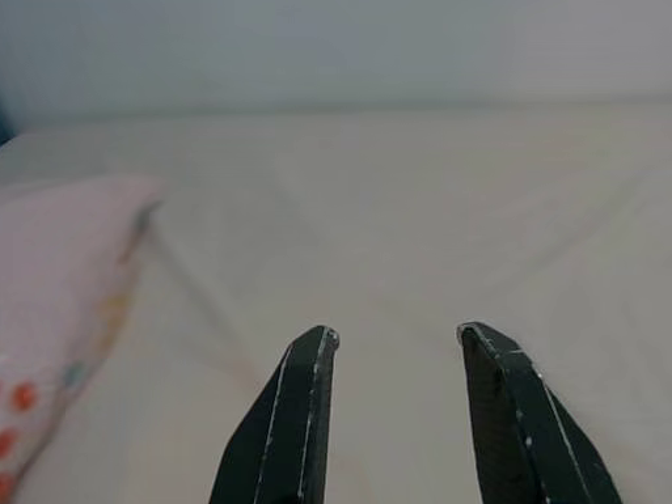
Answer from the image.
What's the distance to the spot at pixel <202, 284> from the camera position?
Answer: 65.1 centimetres
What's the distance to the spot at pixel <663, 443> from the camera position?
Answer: 44.3 centimetres
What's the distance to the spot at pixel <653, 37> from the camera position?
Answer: 86.2 centimetres
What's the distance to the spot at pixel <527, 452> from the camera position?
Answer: 7.4 centimetres
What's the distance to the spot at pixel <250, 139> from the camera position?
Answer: 89.6 centimetres
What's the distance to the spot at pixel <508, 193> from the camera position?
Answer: 76.1 centimetres
